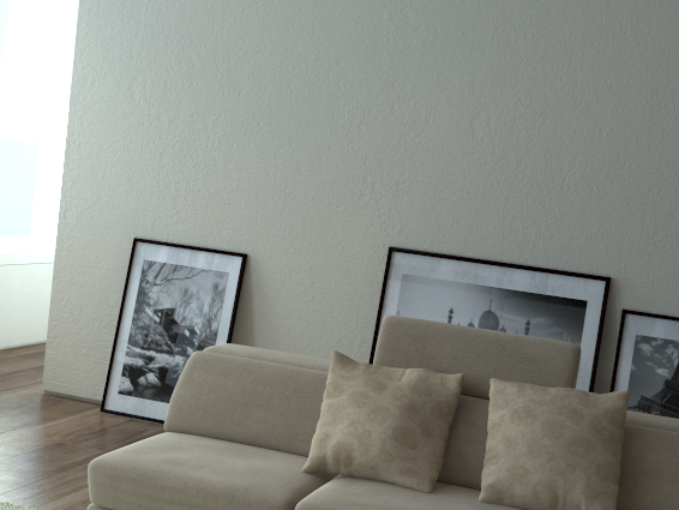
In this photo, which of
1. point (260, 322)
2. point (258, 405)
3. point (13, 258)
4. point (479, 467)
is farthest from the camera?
point (13, 258)

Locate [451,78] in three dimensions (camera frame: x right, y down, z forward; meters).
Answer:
(0.59, -0.92, 5.56)

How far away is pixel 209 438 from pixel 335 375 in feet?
1.89

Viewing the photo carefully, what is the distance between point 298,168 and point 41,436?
75.4 inches

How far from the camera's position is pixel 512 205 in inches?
215

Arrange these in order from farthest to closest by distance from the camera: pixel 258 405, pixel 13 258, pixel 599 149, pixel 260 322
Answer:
pixel 13 258, pixel 260 322, pixel 599 149, pixel 258 405

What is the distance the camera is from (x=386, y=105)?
5685mm

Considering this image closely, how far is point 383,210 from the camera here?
224 inches

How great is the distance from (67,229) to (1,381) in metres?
1.06

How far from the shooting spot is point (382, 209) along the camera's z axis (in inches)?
225

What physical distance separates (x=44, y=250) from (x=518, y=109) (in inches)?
164

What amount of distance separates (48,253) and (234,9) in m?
2.90

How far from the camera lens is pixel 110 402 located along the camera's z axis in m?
6.08

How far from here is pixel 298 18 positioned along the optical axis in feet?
19.2

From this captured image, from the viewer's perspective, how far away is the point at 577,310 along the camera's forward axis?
209 inches

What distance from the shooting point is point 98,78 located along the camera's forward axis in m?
6.26

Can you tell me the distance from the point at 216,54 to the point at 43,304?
2.91 meters

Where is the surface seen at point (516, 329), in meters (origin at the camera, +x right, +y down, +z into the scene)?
(0.91, 0.38, 5.40)

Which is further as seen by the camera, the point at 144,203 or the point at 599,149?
the point at 144,203

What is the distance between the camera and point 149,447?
13.0 feet

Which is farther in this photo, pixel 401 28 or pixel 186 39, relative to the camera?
pixel 186 39

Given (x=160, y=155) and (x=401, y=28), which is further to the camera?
(x=160, y=155)

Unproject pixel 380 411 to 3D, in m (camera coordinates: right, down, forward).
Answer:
(0.15, 0.57, 3.86)
